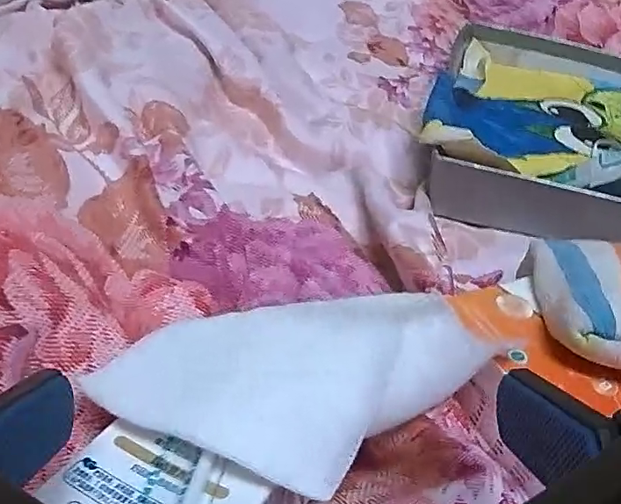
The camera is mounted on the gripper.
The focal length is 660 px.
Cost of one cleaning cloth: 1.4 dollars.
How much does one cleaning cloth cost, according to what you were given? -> One cleaning cloth costs 1.4 dollars.
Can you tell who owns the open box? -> No, I can't tell.
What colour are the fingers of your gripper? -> Dark blue and black.
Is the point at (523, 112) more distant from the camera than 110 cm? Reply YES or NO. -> NO
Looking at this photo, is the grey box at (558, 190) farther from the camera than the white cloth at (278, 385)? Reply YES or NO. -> YES
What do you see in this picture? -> I see a white cloth lying over some printed packaging on a floral bedspread, with a striped rounded object and an open box of colourful items nearby, and my two gripper fingers at the edges.
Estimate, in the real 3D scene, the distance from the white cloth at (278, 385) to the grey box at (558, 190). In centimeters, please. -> around 20.7 cm
